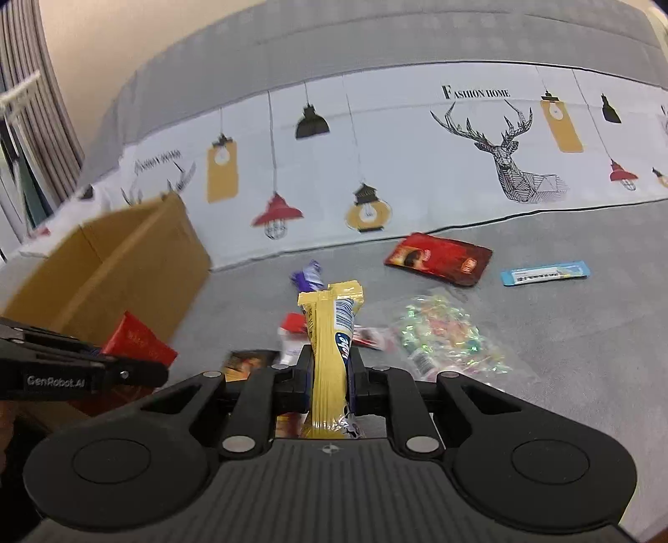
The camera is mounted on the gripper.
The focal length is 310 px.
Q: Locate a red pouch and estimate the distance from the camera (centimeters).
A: (439,259), 34 cm
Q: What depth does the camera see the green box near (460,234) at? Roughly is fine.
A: This photo doesn't show any green box.
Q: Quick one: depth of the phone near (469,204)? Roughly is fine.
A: I can't find the phone in this picture.
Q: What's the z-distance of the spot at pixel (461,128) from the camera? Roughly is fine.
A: 43 cm
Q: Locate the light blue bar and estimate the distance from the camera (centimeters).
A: (545,272), 28 cm
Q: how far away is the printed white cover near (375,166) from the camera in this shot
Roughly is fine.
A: 44 cm
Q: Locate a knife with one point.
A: I don't see any knife in this image.
